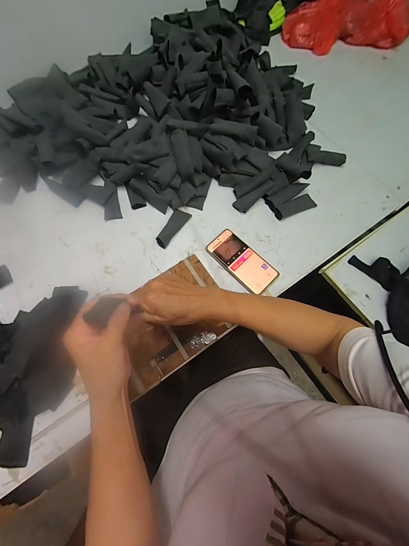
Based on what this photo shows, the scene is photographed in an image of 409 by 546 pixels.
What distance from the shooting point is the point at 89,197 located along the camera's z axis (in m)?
0.544

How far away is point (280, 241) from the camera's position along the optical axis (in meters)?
0.514

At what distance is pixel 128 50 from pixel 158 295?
770mm

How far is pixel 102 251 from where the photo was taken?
0.505 m

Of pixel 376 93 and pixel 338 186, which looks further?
pixel 376 93

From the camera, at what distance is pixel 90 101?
0.596 m

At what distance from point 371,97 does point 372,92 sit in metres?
0.023

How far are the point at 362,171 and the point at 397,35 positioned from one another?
20.73 inches

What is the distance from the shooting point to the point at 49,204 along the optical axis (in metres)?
0.545

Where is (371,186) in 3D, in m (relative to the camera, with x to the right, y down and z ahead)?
(0.427, -0.221, 0.563)

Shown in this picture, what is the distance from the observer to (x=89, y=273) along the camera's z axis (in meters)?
0.486

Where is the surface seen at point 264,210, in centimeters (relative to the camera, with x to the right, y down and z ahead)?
(14.8, -15.3, 54.0)

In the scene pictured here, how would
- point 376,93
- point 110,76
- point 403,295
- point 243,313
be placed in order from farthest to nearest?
1. point 376,93
2. point 110,76
3. point 403,295
4. point 243,313

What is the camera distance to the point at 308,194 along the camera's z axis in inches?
21.48

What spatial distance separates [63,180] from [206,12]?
0.611m

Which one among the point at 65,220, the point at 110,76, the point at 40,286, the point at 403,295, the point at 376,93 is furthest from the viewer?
the point at 376,93

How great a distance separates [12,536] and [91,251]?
4.478 ft

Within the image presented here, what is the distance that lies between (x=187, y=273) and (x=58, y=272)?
292 millimetres

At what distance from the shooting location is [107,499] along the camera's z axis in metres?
0.228

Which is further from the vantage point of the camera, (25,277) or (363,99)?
(363,99)

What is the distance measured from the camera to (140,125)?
1.813 feet

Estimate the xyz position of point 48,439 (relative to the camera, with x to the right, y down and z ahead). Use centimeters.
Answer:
(-28.0, 29.9, 38.6)

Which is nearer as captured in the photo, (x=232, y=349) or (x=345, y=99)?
(x=232, y=349)
